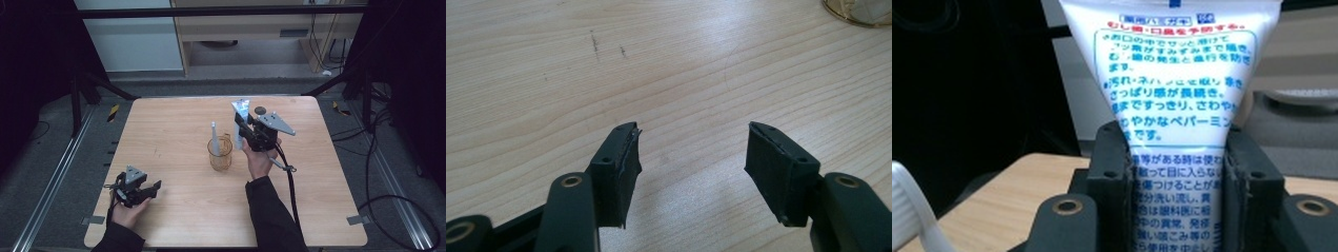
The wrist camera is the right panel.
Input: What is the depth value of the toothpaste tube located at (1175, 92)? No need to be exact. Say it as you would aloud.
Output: Four inches
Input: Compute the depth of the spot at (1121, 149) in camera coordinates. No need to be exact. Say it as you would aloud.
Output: Three inches
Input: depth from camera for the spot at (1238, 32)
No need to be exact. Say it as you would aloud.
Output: Four inches
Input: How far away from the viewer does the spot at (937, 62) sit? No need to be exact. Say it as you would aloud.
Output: Fifty-four inches
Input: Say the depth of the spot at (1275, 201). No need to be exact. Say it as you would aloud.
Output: Three inches
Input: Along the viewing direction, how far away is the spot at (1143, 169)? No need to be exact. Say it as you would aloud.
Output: Three inches
